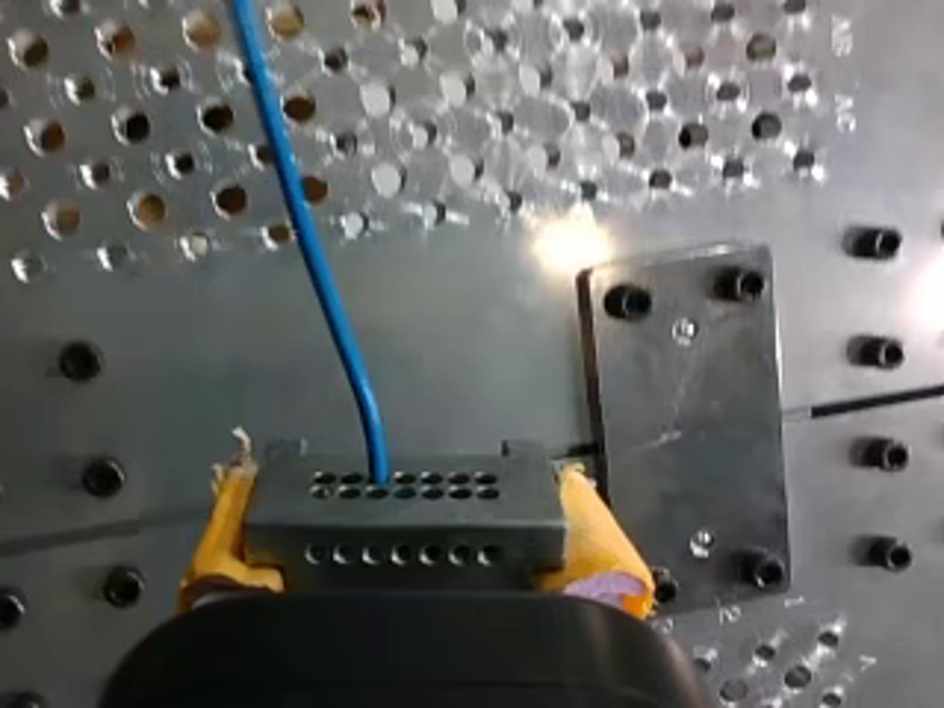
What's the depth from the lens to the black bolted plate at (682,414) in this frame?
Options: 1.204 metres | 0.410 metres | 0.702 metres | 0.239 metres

0.239 metres

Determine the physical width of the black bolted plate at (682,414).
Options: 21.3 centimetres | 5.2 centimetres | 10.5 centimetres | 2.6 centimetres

5.2 centimetres

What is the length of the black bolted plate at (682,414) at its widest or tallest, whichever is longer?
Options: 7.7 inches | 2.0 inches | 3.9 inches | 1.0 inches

3.9 inches

